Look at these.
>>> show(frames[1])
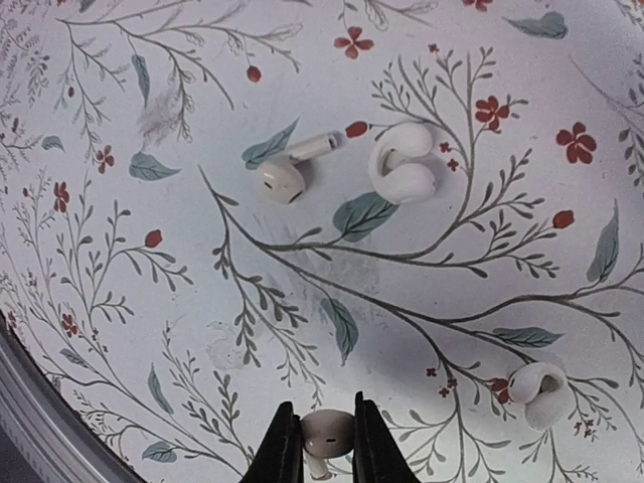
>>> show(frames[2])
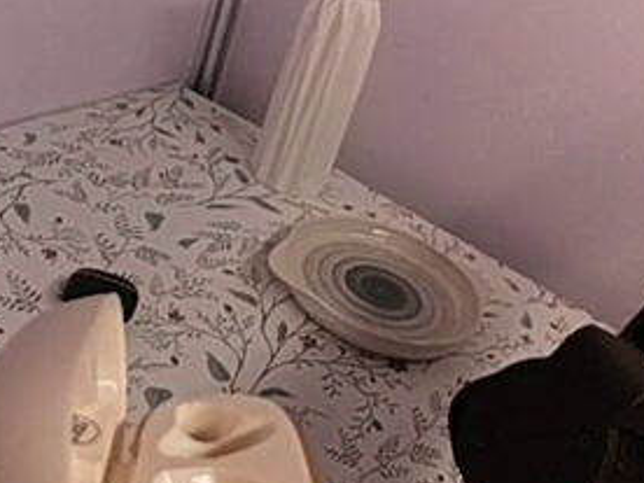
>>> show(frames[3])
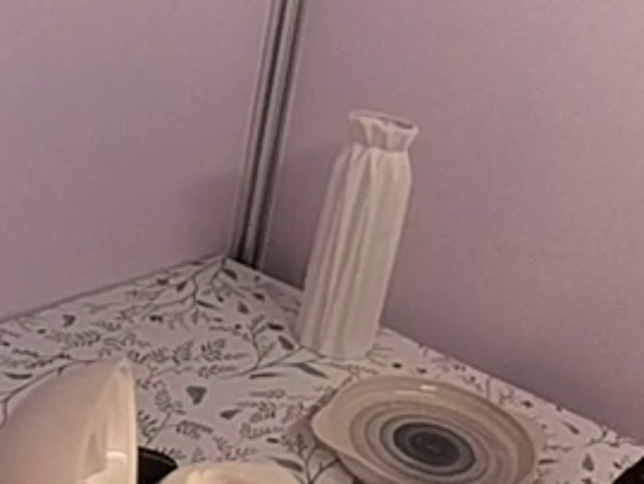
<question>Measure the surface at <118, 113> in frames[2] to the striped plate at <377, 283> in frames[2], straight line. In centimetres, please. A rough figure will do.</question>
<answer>36</answer>
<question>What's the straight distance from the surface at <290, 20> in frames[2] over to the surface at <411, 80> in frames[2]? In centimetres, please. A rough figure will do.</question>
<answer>17</answer>
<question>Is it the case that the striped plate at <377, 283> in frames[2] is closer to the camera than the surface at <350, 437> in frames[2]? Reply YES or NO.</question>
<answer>NO</answer>
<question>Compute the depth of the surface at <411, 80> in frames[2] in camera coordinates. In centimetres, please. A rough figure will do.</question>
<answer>89</answer>
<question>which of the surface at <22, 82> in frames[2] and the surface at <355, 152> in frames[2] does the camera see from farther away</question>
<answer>surface at <355, 152> in frames[2]</answer>
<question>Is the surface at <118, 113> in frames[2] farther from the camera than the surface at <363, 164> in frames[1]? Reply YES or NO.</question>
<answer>YES</answer>
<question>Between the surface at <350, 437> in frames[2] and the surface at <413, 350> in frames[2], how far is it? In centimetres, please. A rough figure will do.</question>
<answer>12</answer>
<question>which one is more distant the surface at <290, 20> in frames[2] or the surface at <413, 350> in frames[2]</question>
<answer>surface at <290, 20> in frames[2]</answer>
